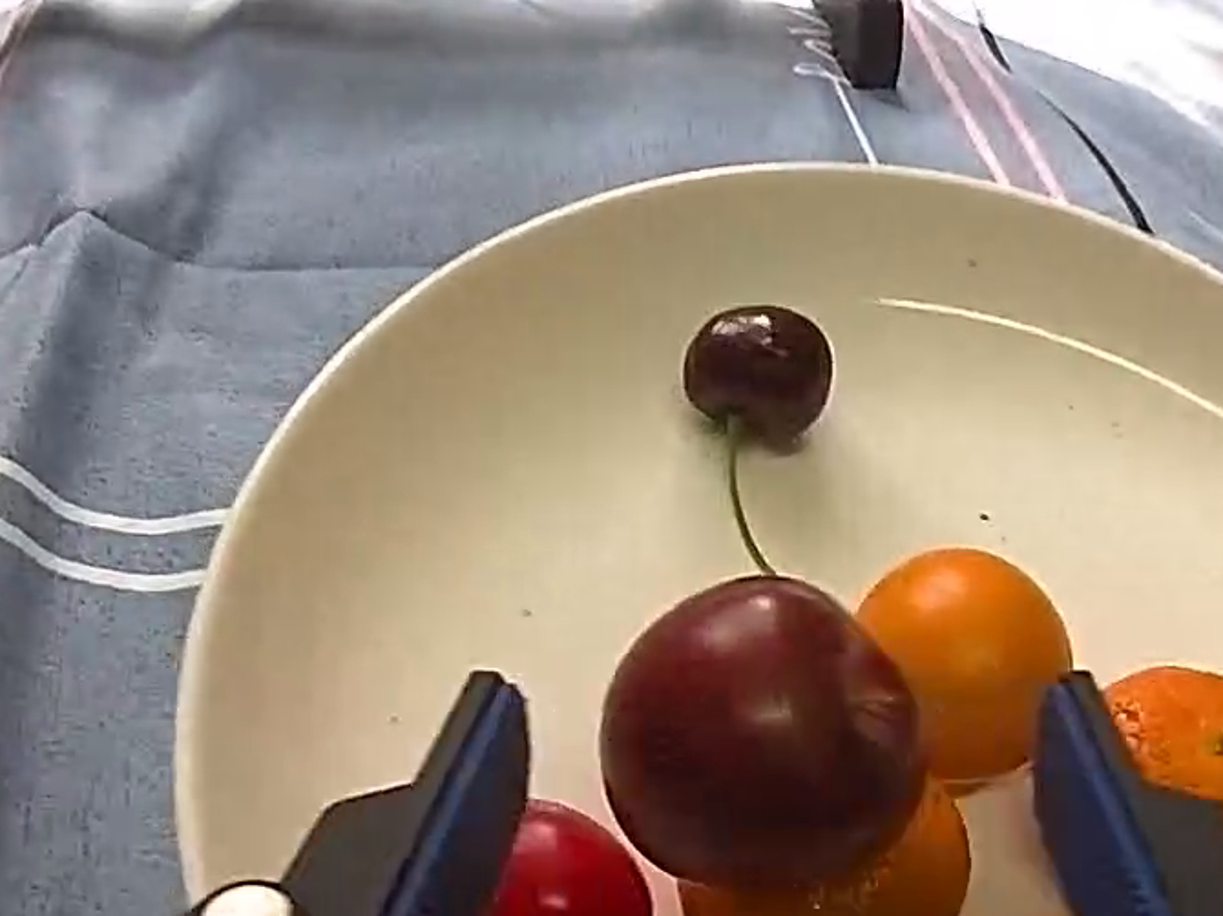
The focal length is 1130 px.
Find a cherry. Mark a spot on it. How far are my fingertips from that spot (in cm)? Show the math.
Where the fingertips would meet: at (776, 713), depth ≈ 13.1 cm
Cherry: at (760, 374), depth ≈ 22.3 cm
Forward = object depth - fingertip depth = 22.3 - 13.1 = 9.2 cm
Right of the fingertips ≈ -0.3 cm
Down from the fingertips ≈ -4.4 cm
Straight-line distance = √(forward² + right² + down²) = √(9.2² + (-0.3)² + (-4.4)²) = 10.2 cm
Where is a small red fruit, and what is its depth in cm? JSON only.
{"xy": [564, 907], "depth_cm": 13.8}
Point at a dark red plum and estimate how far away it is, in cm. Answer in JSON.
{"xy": [760, 730], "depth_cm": 11.8}
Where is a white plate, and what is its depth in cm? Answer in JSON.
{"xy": [1158, 393], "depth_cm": 25.2}
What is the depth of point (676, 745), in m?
0.120
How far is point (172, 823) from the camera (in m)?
0.162
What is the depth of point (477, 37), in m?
0.338
